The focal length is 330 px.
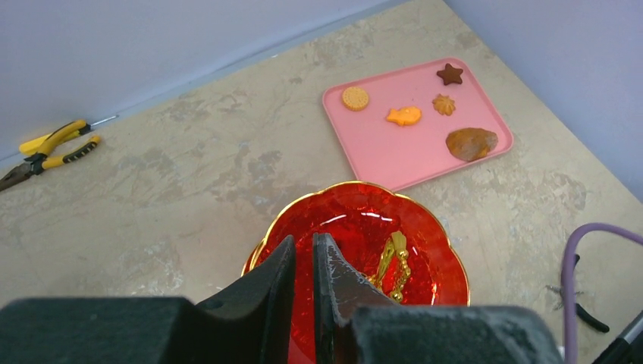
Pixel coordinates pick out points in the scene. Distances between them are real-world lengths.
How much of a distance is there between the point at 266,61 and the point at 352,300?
60.0 cm

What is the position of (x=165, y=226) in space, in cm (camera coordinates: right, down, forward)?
(-23.5, 6.0, 47.4)

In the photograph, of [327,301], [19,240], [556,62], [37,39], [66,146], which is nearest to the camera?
[327,301]

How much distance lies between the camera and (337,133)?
55.5cm

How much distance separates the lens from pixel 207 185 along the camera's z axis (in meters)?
0.503

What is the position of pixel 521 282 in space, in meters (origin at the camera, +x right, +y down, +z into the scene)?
(0.301, 0.150, 0.499)

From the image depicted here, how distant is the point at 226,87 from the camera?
574mm

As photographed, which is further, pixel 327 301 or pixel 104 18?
pixel 104 18

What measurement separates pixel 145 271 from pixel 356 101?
1.398 feet

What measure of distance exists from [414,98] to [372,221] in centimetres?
41.6

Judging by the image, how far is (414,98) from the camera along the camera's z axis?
23.73 inches

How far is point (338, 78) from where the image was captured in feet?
1.988

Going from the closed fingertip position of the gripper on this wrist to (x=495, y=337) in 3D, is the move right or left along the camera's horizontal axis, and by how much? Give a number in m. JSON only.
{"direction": "right", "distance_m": 0.024}

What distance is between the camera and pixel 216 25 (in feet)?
1.764

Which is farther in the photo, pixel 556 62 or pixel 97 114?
pixel 556 62

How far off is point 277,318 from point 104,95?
0.583m

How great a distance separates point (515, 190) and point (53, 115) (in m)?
0.758

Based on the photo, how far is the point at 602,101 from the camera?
22.94 inches

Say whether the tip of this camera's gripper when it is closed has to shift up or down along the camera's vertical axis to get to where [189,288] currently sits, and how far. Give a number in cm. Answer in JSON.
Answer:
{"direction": "down", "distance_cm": 11.7}

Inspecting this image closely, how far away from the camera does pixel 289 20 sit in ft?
2.019

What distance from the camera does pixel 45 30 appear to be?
406 mm

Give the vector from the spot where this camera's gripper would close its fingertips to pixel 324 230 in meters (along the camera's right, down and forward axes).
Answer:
(0.007, 0.010, 0.103)

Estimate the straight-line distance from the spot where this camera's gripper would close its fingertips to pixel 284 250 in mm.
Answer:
33

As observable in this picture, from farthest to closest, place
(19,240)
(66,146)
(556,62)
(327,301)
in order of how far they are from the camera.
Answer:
(556,62), (66,146), (19,240), (327,301)

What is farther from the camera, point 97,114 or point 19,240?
point 97,114

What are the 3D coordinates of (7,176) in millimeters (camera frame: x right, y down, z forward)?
(-460, -13, 466)

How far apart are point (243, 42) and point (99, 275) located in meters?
0.445
